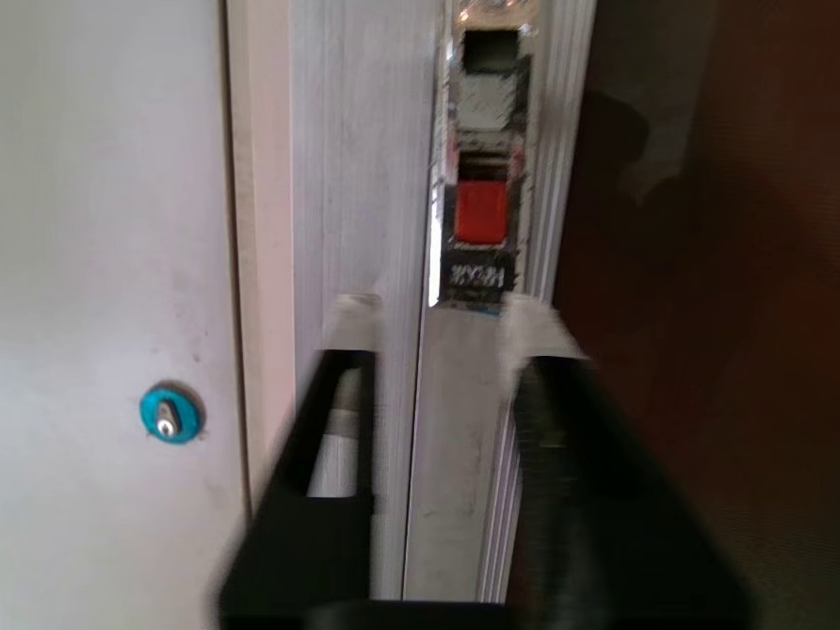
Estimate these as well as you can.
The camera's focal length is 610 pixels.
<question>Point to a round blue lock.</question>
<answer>column 170, row 413</answer>
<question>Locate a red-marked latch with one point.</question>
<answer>column 481, row 211</answer>
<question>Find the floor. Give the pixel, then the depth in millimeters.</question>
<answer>Not in frame</answer>
